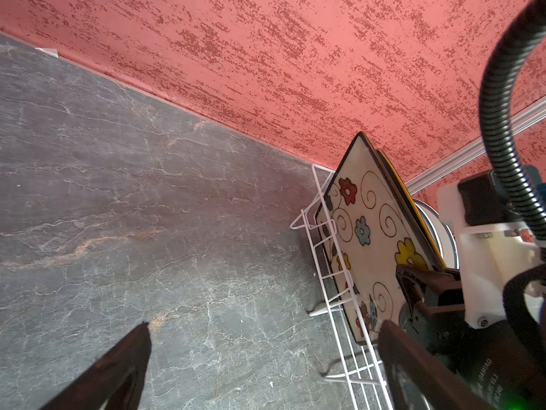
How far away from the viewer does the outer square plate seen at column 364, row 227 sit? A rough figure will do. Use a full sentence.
The range from the camera to the outer square plate seen at column 364, row 227 is 309 mm.

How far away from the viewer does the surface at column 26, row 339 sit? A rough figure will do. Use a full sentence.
The range from the camera to the surface at column 26, row 339 is 193 mm.

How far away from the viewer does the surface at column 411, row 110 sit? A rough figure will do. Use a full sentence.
The range from the camera to the surface at column 411, row 110 is 552 mm.

